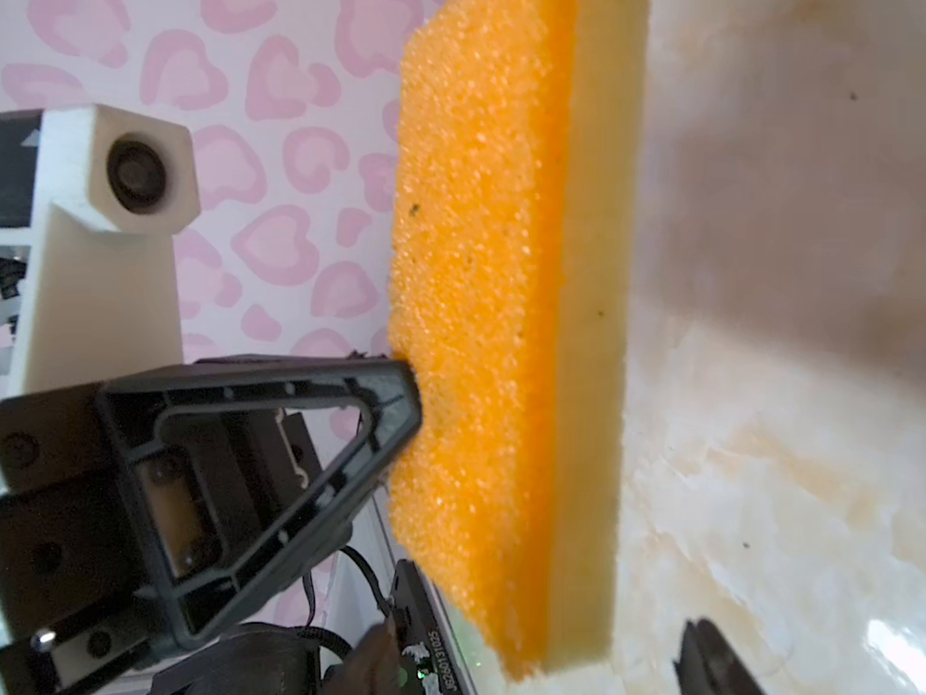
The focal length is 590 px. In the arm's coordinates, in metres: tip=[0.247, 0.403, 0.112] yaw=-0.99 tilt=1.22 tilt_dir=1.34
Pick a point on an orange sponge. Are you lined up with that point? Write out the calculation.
Orange sponge: at (525, 61)
Where the gripper would land if lowered vertically: (565, 651)
Error right in the picture ≈ 0.016 m, after correcting for the viewing angle (in raw pixels, the point is left of the landing spot)
Error up in the picture ≈ 0.090 m
Picture right, in the arm's axes = (cos(yaw), sin(yaw)) = (cos(-0.99), sin(-0.99)) = (0.549, -0.836)
Picture up, in the arm's axes = (-sin(yaw), cos(yaw)) = (0.836, 0.549)
Move = error right * picture right + error up * picture up = 0.016 * (0.549, -0.836) + 0.090 * (0.836, 0.549) = (0.084, 0.036) m
New position = tip + move = (0.247, 0.403) + (0.084, 0.036) = (0.331, 0.439) m
Length of the move = sqrt(0.084^2 + 0.036^2) = 0.091 m
Lined up (within 0.02 m)? 0.091 >= 0.02, so no
